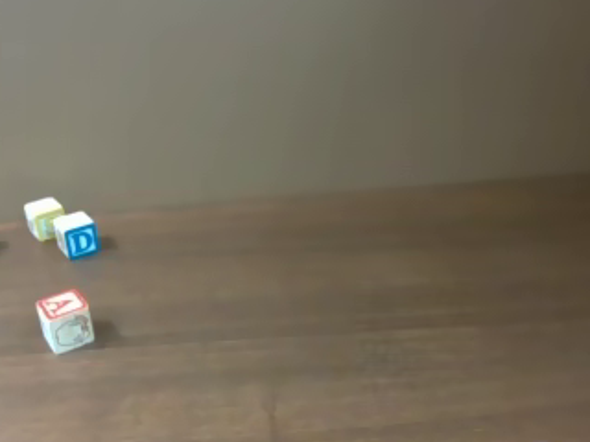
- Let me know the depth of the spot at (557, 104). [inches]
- 26 in.
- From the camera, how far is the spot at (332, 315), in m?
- 0.45 m.
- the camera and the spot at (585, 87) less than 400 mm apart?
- No.
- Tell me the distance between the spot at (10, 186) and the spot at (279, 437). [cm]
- 41 cm.
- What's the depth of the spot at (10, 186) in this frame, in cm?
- 59 cm.
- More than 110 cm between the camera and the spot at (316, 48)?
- No.
